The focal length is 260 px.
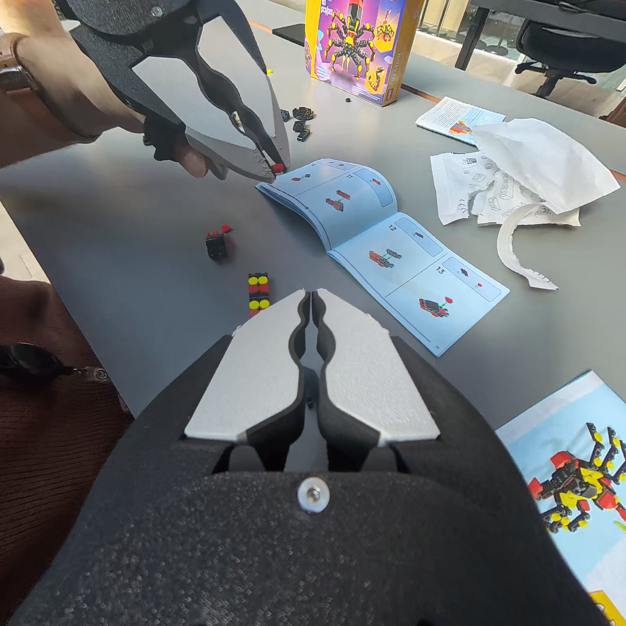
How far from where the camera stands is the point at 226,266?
23.8cm

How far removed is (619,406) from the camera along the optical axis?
185 mm

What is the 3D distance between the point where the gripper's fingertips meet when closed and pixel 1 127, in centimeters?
26.3

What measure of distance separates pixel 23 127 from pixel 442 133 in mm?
456

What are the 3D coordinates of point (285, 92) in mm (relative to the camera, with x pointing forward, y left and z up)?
(432, 45, 362)

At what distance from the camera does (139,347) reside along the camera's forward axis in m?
0.195

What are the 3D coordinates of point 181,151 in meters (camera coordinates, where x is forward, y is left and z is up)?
(0.177, 0.089, 0.108)

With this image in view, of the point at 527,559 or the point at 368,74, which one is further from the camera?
the point at 368,74

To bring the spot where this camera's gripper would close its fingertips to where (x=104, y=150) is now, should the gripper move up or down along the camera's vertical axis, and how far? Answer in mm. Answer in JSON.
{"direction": "up", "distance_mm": 190}

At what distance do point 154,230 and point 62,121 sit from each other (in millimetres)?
94

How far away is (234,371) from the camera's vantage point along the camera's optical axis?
8.0 centimetres

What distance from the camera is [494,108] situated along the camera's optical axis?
0.440 metres

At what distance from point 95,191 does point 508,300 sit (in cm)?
42.7

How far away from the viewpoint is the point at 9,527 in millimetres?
142

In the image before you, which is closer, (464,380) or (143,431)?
(143,431)

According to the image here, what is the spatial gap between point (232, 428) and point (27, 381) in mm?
190

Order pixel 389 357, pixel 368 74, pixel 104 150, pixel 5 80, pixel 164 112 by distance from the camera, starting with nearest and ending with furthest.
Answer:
pixel 389 357 → pixel 164 112 → pixel 5 80 → pixel 104 150 → pixel 368 74

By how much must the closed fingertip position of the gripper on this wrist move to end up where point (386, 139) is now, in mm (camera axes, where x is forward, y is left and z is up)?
(227, -104, 234)

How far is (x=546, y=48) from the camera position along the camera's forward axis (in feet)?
4.903

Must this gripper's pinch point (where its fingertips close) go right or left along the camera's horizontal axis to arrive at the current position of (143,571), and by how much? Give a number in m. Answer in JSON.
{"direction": "left", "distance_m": 0.025}

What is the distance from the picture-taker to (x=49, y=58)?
0.176m

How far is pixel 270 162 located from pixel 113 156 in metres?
0.188

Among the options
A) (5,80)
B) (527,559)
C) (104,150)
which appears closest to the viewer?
(527,559)

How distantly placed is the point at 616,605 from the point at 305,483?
0.213 metres

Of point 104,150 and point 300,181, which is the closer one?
point 300,181

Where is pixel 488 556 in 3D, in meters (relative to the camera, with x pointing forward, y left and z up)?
(0.042, -0.028, -0.039)

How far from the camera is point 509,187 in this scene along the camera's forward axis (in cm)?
27.8
